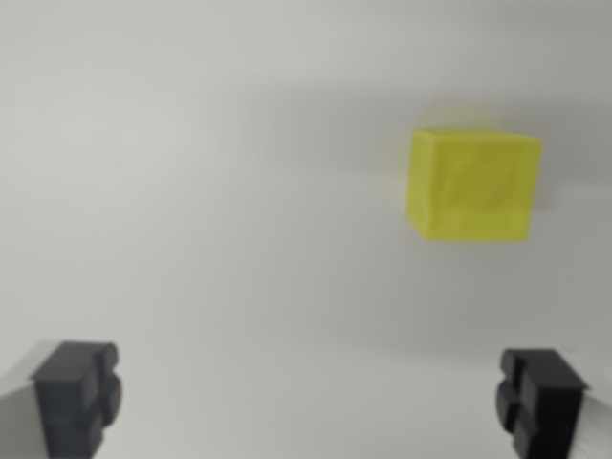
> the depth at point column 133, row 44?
280 millimetres
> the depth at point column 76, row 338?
332 millimetres
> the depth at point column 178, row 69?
285 millimetres
